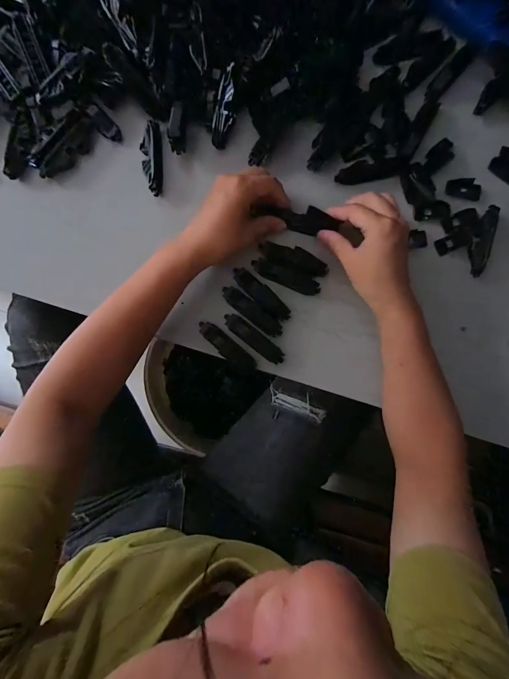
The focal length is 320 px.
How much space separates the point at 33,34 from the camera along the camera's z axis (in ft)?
1.106

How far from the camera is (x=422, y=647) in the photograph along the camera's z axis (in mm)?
214

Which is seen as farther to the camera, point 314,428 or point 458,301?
point 314,428

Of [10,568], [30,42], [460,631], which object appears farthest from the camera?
[30,42]

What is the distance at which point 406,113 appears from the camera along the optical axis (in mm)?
364

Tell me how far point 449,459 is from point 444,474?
0.015 metres

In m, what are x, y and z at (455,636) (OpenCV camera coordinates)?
(0.137, 0.202, 0.215)

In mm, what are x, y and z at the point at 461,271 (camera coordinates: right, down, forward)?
(241, -80, 368)

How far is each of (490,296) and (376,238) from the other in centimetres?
18.4

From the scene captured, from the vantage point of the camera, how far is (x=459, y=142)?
367mm

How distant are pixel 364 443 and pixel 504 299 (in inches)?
9.90

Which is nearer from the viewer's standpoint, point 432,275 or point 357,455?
point 432,275

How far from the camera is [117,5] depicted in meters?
0.325

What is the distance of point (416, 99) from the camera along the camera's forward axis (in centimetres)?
36.3

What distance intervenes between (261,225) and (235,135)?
0.351 feet

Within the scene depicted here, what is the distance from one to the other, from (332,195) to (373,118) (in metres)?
0.105

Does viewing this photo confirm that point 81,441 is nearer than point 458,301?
Yes

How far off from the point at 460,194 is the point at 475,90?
11.8 cm

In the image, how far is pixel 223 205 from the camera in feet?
0.997

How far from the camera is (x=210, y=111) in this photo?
348mm

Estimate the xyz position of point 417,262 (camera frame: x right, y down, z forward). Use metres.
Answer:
(0.189, -0.090, 0.366)

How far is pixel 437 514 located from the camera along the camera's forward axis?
28.6 centimetres

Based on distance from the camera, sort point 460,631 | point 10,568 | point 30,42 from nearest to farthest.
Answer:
1. point 10,568
2. point 460,631
3. point 30,42
